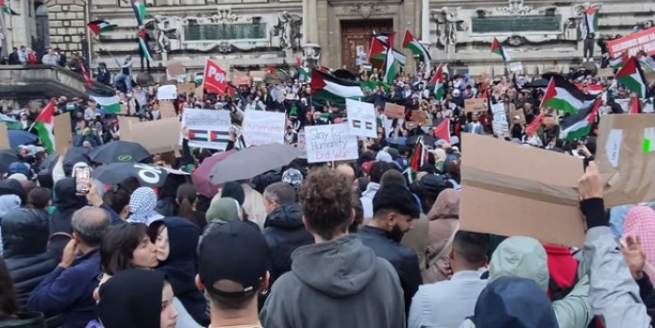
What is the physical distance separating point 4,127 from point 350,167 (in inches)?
206

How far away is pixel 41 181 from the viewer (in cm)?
865

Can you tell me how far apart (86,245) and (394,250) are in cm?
170

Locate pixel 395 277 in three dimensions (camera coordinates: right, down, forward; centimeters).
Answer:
(30, 50, 348)

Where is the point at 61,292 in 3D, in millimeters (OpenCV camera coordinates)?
(-1360, 661, 4131)

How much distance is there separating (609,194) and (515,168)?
0.61 metres

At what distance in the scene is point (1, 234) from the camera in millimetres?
4982

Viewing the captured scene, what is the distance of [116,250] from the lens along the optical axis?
3.85 metres

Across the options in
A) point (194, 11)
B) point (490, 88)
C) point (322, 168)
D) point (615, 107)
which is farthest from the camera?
point (194, 11)

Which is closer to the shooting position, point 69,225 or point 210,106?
point 69,225

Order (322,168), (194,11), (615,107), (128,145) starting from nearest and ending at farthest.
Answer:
(322,168) → (128,145) → (615,107) → (194,11)

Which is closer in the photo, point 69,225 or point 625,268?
point 625,268

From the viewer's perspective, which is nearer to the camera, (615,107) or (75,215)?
(75,215)

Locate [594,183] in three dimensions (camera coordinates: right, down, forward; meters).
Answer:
(1.04, 0.08, 3.03)

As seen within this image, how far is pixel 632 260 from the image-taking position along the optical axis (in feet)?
10.8

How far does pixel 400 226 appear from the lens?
4.46 metres

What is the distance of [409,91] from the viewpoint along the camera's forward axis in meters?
19.6

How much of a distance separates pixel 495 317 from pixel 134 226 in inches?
81.0

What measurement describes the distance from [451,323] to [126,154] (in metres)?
6.13

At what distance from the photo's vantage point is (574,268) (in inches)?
162

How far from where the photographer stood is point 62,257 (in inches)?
186

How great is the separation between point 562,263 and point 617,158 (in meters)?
0.71

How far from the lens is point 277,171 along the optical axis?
850cm
